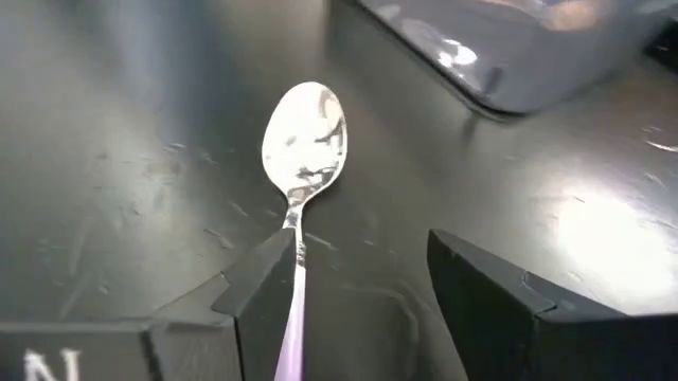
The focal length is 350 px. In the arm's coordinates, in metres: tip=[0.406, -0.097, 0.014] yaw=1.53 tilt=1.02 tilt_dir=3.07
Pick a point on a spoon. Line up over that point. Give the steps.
Spoon: at (305, 132)
Going straight down, the gripper lands at: (365, 268)
Offset right in the image ≈ -0.024 m
Offset up in the image ≈ 0.058 m
Image right, in the arm's axes = (cos(yaw), sin(yaw)) = (cos(1.53), sin(1.53)) = (0.041, 0.999)
Image up, in the arm's axes = (-sin(yaw), cos(yaw)) = (-0.999, 0.041)
Move = offset right · image right + offset up · image up = -0.024 · (0.041, 0.999) + 0.058 · (-0.999, 0.041) = (-0.059, -0.022) m
Goal = tip + move = (0.406, -0.097) + (-0.059, -0.022) = (0.347, -0.119) m
Distance to move = √((-0.059)² + (-0.022)²) = 0.063 m
Already lined up (within 0.02 m)? 0.063 ≥ 0.02, so no
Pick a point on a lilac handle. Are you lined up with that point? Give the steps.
Lilac handle: at (292, 345)
Going straight down, the gripper lands at: (365, 268)
Offset right in the image ≈ -0.023 m
Offset up in the image ≈ -0.026 m
Image right, in the arm's axes = (cos(yaw), sin(yaw)) = (cos(1.53), sin(1.53)) = (0.041, 0.999)
Image up, in the arm's axes = (-sin(yaw), cos(yaw)) = (-0.999, 0.041)
Move = offset right · image right + offset up · image up = -0.023 · (0.041, 0.999) + (-0.026) · (-0.999, 0.041) = (0.025, -0.024) m
Goal = tip + move = (0.406, -0.097) + (0.025, -0.024) = (0.431, -0.121) m
Distance to move = √(0.025² + (-0.024)²) = 0.035 m
Lined up (within 0.02 m)? 0.035 ≥ 0.02, so no
